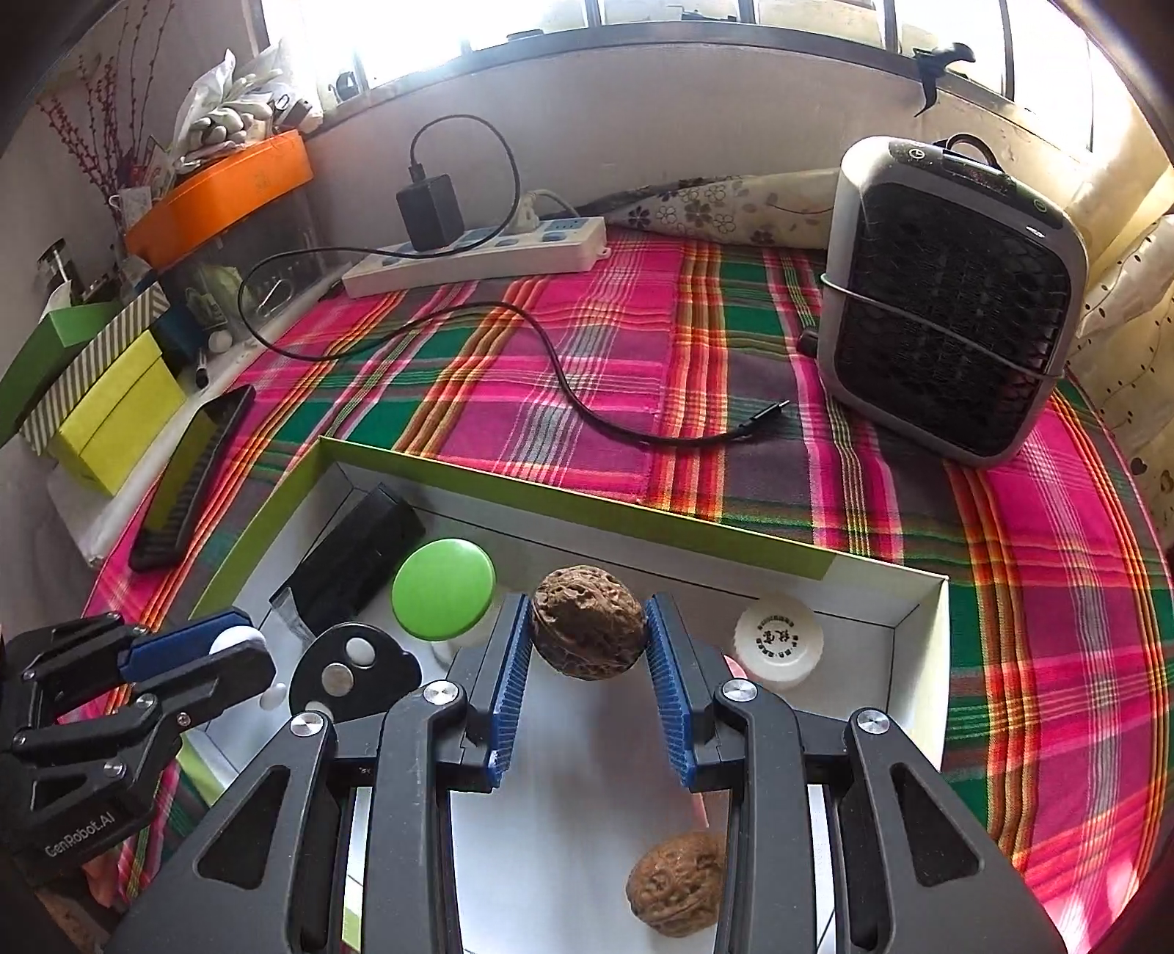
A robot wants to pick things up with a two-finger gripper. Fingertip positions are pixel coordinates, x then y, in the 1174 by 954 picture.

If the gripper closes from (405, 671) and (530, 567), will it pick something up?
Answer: Yes

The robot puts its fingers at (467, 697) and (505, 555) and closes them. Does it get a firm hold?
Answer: Yes

